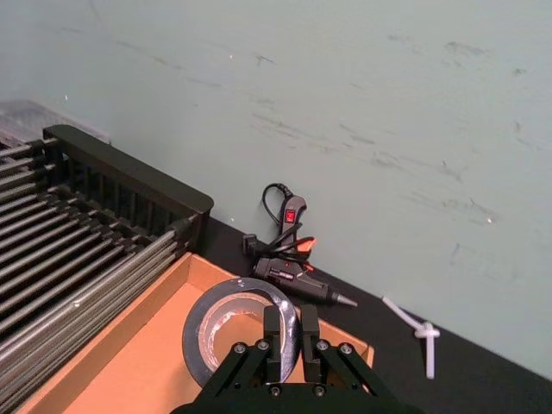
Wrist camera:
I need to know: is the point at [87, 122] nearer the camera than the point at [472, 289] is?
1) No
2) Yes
1)
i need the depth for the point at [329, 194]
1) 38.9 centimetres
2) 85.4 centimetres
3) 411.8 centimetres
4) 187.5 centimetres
1)
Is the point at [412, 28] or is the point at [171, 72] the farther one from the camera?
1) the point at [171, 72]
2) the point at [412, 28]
1)
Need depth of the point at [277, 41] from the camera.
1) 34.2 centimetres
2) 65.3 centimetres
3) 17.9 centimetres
1)
